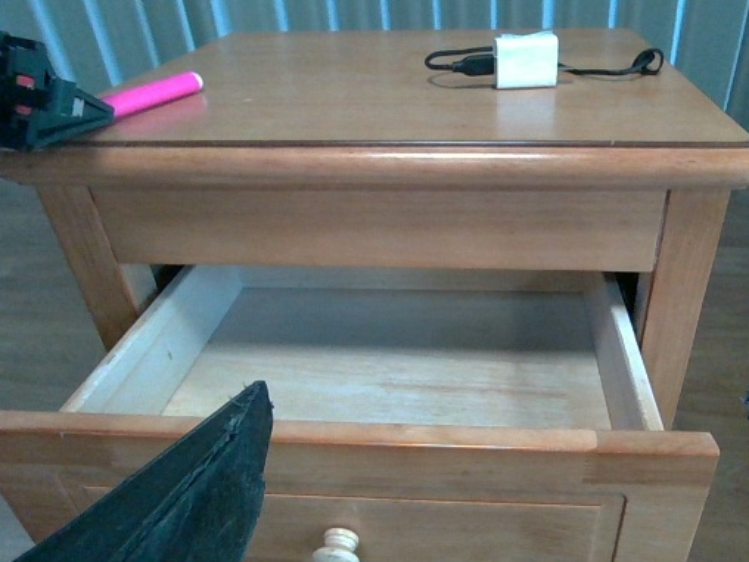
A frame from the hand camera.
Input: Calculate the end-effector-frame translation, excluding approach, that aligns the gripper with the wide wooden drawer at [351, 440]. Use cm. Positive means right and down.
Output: -5.7, 14.4
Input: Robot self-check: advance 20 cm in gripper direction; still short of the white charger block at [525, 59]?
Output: yes
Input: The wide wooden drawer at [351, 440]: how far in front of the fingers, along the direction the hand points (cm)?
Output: 12.6
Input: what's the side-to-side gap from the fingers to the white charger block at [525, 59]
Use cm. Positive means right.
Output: 4.5
